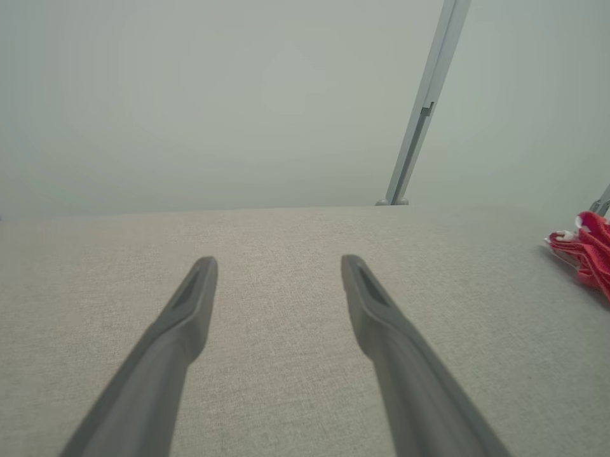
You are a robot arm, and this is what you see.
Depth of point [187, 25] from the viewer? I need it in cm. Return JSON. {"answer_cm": 56.1}
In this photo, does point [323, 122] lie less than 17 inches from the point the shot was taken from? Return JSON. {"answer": false}
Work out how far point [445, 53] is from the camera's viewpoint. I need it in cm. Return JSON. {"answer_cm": 75.2}
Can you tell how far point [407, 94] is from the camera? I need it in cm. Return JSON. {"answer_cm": 77.8}
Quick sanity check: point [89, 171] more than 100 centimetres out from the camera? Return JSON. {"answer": false}
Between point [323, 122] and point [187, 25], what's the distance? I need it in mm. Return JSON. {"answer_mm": 336}
